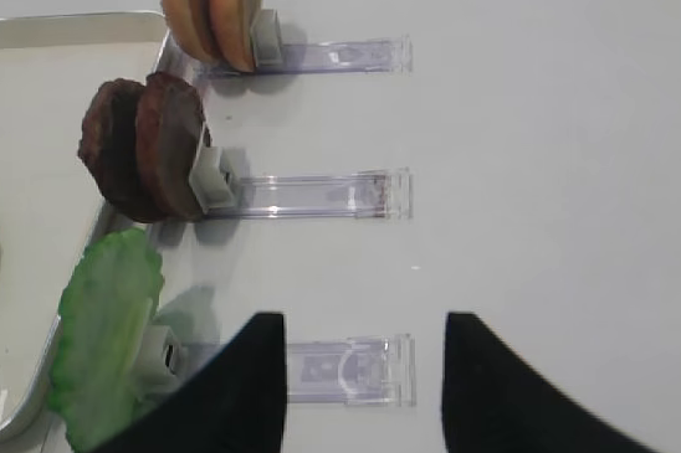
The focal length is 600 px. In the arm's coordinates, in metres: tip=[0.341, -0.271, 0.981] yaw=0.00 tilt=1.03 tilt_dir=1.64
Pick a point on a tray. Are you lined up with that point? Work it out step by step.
Tray: at (34, 201)
Spot straight below the gripper: below the image
Offset right in the image ≈ -0.254 m
Offset up in the image ≈ 0.221 m
Image right, in the arm's axes = (cos(yaw), sin(yaw)) = (cos(0.00), sin(0.00)) = (1.000, 0.000)
Image up, in the arm's axes = (-sin(yaw), cos(yaw)) = (0.000, 1.000)
Move = offset right × image right + offset up × image up = -0.254 × (1.000, 0.000) + 0.221 × (0.000, 1.000) = (-0.254, 0.221) m
Goal = tip + move = (0.341, -0.271) + (-0.254, 0.221) = (0.087, -0.050) m
Length of the move = √((-0.254)² + 0.221²) = 0.337 m
Lined up (within 0.02 m)? 0.337 ≥ 0.02, so no
